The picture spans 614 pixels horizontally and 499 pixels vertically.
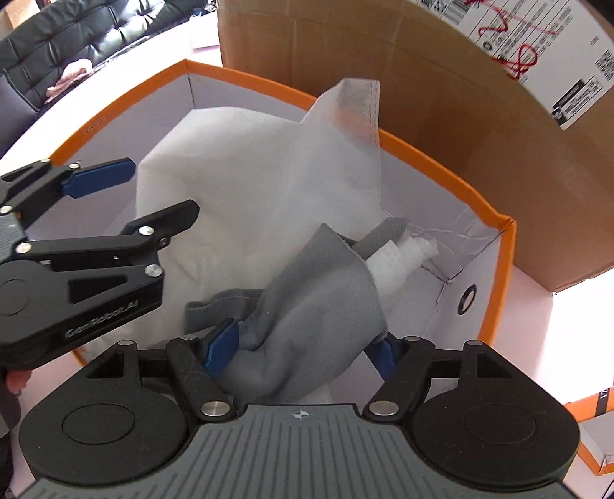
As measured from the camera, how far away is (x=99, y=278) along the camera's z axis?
9.5 centimetres

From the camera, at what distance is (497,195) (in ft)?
0.664

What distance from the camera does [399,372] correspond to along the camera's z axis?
0.071 m

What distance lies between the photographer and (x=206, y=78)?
0.692 ft

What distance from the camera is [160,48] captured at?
0.417 meters

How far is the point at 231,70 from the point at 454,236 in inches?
8.92

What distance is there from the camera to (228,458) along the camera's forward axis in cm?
4.1

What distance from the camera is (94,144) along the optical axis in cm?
17.2

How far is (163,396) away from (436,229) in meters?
0.214

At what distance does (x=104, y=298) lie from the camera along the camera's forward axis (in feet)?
0.289

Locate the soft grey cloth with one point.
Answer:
[319, 307]

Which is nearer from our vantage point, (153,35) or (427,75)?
(427,75)

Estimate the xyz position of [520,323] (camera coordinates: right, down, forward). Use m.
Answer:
(0.241, 0.072, 0.237)

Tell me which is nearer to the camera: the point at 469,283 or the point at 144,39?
the point at 469,283

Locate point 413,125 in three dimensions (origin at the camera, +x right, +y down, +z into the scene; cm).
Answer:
(9.2, -10.5, 19.9)

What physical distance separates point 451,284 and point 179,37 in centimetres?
66.5

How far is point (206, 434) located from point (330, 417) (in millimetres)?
26

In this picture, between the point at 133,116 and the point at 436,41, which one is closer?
the point at 436,41
